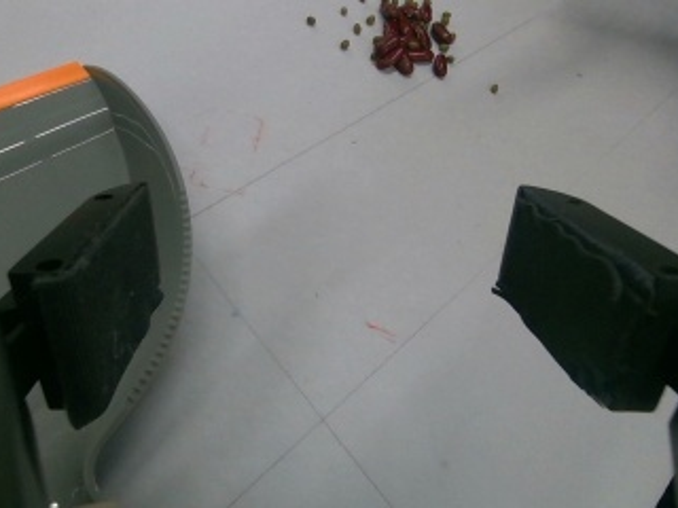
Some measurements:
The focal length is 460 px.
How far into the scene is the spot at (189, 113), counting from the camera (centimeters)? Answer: Somewhere near 20.0 cm.
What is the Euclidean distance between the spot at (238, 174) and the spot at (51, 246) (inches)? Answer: That's roughly 4.9 in.
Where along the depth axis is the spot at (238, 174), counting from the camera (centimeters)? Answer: Somewhere near 19.4 cm.
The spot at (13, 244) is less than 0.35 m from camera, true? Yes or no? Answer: Yes
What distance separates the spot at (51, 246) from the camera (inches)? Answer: The camera is 2.9 in from the spot at (51, 246).
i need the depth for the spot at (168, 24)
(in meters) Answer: 0.217 m from the camera.
